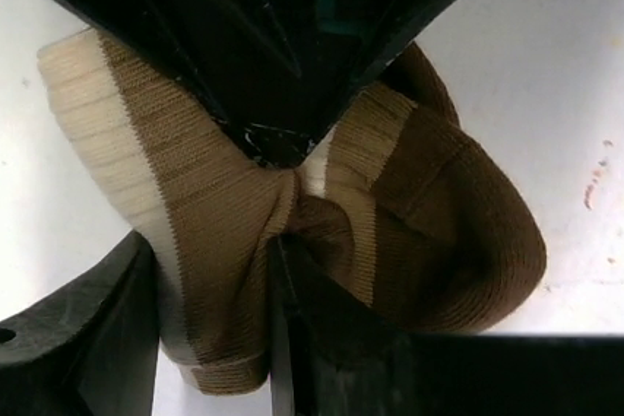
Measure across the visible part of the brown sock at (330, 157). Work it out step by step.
Actual span ≈ 7.9 cm
Edge pixels: (149, 242), (451, 101)
Span in pixels = √((451 - 149)² + (242 - 101)²) = 333 px
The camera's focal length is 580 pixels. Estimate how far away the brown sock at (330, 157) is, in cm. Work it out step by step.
Depth = focal length · actual span / span in pixels = 580 · 7.9 / 333 = 13.8 cm
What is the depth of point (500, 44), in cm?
14.0
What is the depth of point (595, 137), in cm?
14.5
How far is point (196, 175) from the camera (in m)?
0.118
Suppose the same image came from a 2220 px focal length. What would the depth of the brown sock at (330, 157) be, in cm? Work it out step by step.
Depth = focal length · actual span / span in pixels = 2220 · 7.9 / 333 = 52.7 cm
